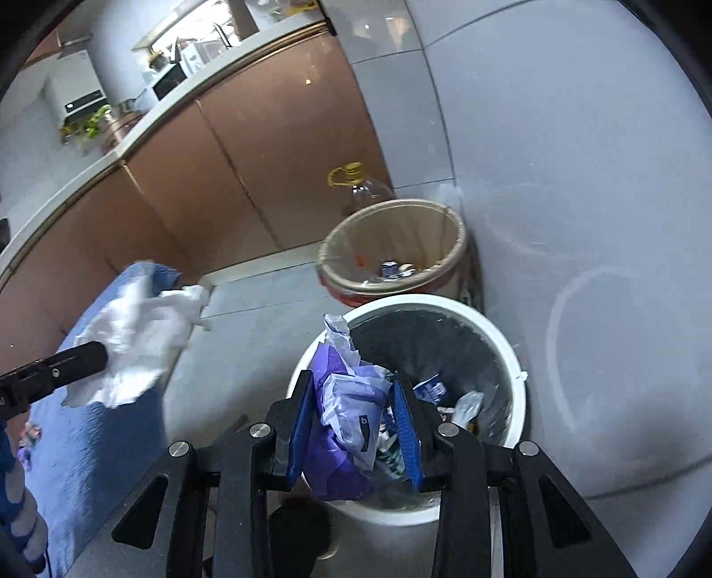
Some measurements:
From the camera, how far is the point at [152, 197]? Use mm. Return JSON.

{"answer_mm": 765}

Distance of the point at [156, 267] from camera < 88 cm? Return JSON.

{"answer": true}

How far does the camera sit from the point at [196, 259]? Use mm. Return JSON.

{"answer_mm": 1006}

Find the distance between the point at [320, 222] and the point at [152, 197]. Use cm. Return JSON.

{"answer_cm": 66.7}

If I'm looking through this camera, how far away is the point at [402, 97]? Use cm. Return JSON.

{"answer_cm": 39.5}

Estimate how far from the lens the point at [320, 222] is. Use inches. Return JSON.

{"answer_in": 33.0}

